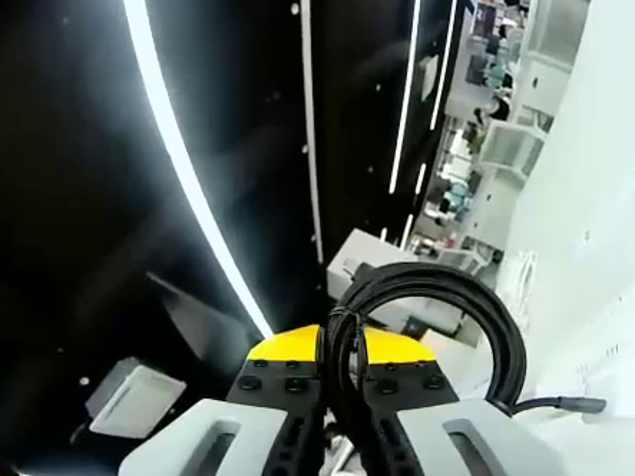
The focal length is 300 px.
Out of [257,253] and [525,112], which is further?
[257,253]

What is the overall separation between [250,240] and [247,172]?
0.81 m

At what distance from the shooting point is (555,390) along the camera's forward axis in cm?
20.6

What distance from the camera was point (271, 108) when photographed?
254.2cm

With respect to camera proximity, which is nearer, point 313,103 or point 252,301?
point 313,103

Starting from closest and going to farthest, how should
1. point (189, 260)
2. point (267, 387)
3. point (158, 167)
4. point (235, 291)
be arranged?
point (267, 387) → point (158, 167) → point (189, 260) → point (235, 291)

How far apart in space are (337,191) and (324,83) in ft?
5.37

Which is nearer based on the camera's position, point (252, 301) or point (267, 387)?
point (267, 387)

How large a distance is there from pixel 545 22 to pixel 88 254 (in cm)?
308.8

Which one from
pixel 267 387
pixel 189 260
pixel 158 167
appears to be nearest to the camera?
pixel 267 387

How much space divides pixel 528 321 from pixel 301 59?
2.78 metres

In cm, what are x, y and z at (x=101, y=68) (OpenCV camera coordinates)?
(-134.9, -95.2, 127.3)

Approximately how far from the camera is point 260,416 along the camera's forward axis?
6.2 centimetres

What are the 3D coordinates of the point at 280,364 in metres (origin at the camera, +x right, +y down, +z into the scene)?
(-0.012, 0.039, 0.087)

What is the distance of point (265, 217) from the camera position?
10.717 ft

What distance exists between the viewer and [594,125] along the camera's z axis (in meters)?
0.33

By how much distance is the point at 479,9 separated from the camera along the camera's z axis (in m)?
3.09

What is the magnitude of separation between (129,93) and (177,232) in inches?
48.46

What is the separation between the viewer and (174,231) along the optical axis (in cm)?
237.7

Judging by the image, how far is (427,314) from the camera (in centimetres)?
424.4

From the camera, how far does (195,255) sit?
2.69m

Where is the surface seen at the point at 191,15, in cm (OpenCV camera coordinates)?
(-87.5, -141.4, 147.0)

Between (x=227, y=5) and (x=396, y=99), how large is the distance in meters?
3.33
